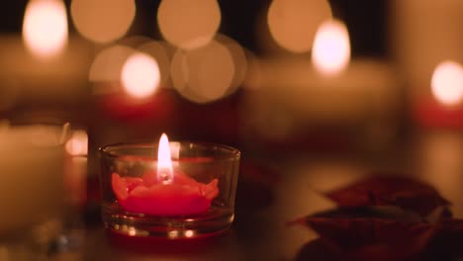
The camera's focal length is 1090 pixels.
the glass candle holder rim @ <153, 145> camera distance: 0.457m
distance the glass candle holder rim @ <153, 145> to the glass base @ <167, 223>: 0.056m
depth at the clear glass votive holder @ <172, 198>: 0.411m
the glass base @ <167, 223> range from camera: 0.409m
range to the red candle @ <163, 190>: 0.411m
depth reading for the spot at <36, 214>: 0.420m
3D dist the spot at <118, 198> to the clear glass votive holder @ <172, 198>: 0.023m
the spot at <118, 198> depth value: 0.419m
